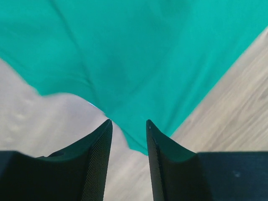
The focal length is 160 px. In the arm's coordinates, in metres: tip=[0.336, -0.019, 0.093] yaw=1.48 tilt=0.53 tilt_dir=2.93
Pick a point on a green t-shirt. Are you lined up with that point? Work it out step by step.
Green t-shirt: pixel (146, 63)
Going straight down, the gripper lands at: (126, 94)
Gap right in the picture: about 0.026 m
Gap up in the picture: about 0.042 m
Picture right, in the arm's axes = (cos(yaw), sin(yaw)) = (cos(1.48), sin(1.48)) = (0.091, 0.996)
Picture up, in the arm's axes = (-sin(yaw), cos(yaw)) = (-0.996, 0.091)
Move = gap right * picture right + gap up * picture up = 0.026 * (0.091, 0.996) + 0.042 * (-0.996, 0.091) = (-0.039, 0.030) m
New position = tip + move = (0.336, -0.019) + (-0.039, 0.030) = (0.297, 0.011) m
Distance to move = sqrt((-0.039)^2 + 0.030^2) = 0.049 m
Lined up (within 0.02 m)? 0.049 >= 0.02, so no
